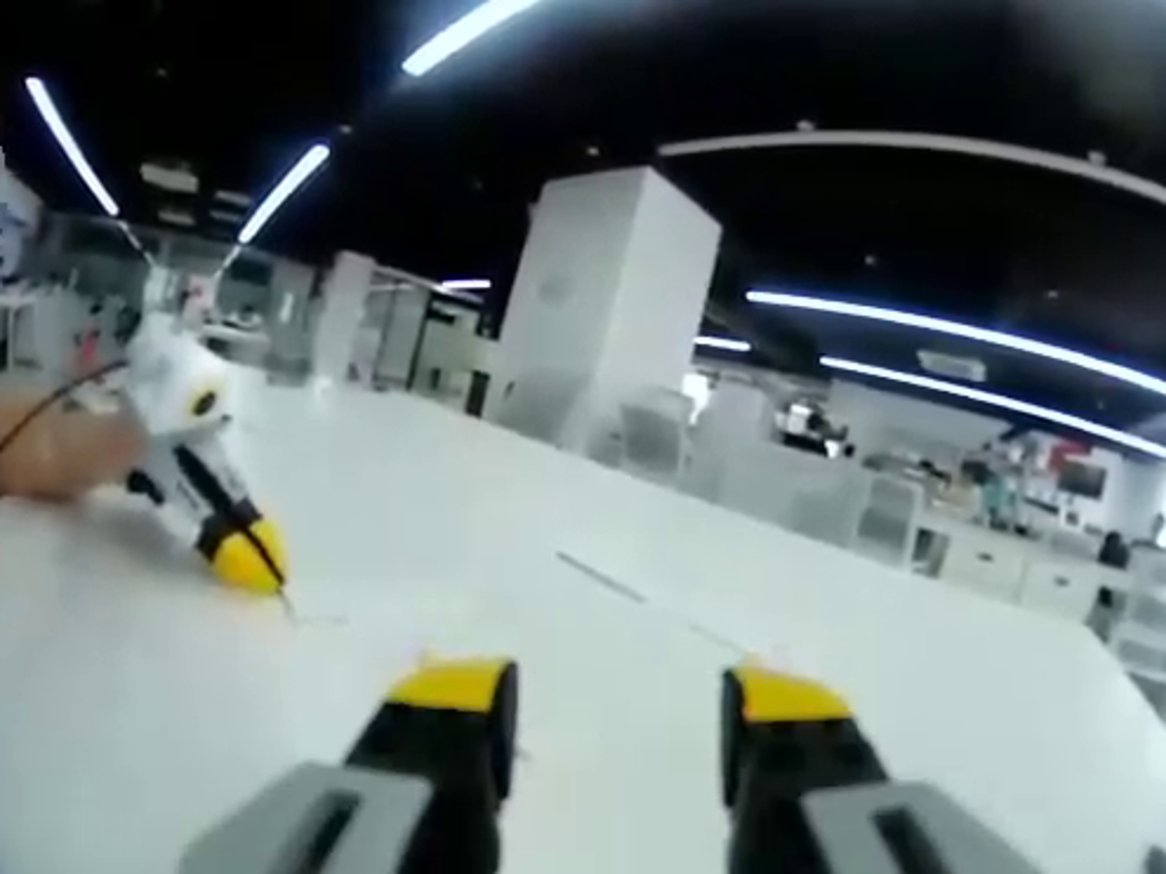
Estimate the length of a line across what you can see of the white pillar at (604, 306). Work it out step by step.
Actual size ≈ 126.9 cm
Edge pixels: (514, 283), (696, 331)
Apparent size = √((696 - 514)² + (331 - 283)²) = 188 px
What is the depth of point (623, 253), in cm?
270.9
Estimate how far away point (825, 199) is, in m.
2.80
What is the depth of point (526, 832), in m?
0.15
